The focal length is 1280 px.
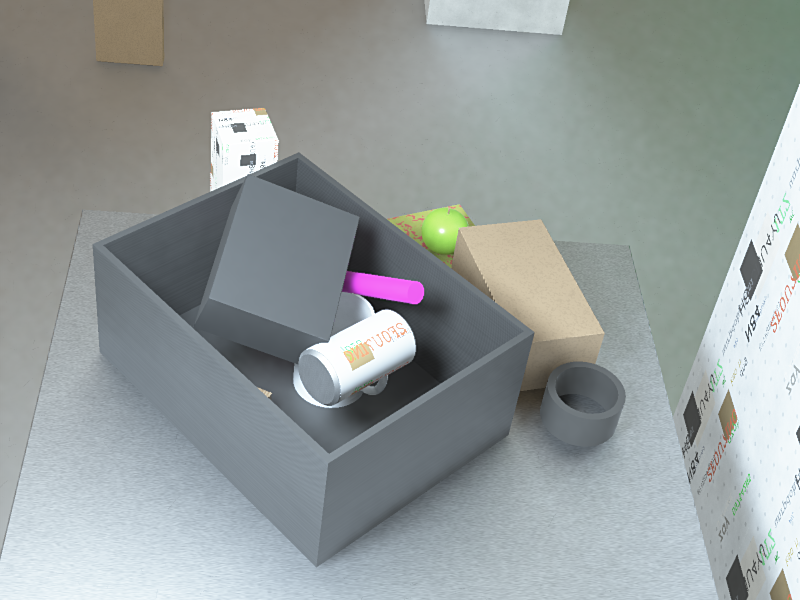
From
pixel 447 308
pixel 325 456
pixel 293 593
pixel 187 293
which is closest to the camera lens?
pixel 325 456

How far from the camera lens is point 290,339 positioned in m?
1.370

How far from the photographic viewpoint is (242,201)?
140.2 cm

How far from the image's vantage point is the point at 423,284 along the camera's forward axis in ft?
4.924

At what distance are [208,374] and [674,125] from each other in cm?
235.4

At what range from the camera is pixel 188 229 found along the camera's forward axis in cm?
151.4

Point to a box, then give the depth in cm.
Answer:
[278,271], 137.6 cm

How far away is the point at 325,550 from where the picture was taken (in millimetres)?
1339

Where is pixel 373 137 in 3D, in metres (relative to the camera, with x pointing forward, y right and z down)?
(3.239, -0.067, -0.411)

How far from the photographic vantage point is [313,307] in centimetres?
137.1

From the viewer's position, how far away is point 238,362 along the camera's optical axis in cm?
154.8

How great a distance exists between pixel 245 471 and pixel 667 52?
105.28 inches

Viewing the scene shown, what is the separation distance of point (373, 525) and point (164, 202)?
5.636ft

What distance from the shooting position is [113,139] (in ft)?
10.210

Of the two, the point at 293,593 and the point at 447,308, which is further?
the point at 447,308

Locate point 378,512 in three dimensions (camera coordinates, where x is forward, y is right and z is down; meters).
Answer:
(1.378, -0.023, 0.229)

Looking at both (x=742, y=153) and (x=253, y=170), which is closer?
(x=253, y=170)

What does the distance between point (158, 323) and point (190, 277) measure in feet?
0.630
